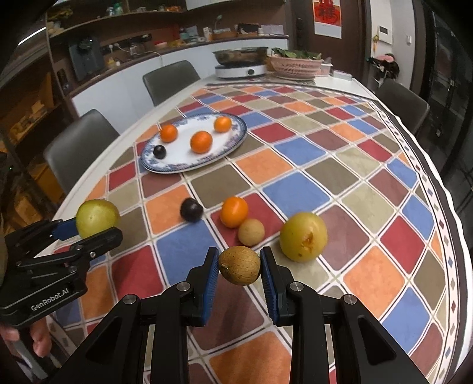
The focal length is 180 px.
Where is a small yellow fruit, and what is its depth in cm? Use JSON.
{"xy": [252, 228], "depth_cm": 17.7}
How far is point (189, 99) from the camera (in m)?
0.54
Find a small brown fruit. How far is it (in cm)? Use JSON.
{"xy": [239, 263], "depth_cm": 10.2}
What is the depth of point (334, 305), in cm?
6.5
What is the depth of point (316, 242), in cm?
14.2
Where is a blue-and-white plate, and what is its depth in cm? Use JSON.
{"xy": [179, 159], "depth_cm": 30.2}
